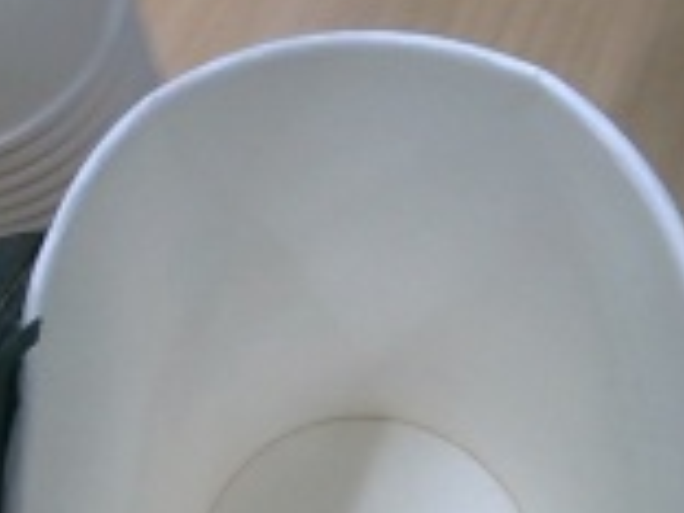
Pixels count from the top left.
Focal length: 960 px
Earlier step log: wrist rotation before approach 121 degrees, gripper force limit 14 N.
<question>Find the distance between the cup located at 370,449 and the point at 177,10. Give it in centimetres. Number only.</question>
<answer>21.7</answer>
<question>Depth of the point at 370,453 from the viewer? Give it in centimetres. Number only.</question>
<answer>13.8</answer>
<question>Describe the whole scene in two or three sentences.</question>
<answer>The open mouth of a white, round-rimmed container fills most of the view, and its pale inside and round bottom look empty. Behind it is a light brown, wood-like surface, with a clear, ridged object that looks like stacked plastic cups or lids in the upper left corner. A dark object pokes in at the left edge, and the image is slightly blurry.</answer>
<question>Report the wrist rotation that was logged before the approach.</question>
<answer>121 degrees</answer>
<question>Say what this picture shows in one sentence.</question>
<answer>It is a close view down into an empty white cup, with a wooden-looking surface behind it and part of a translucent, ridged item at the upper left.</answer>
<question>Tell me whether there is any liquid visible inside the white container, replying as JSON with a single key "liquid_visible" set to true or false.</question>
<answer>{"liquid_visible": false}</answer>
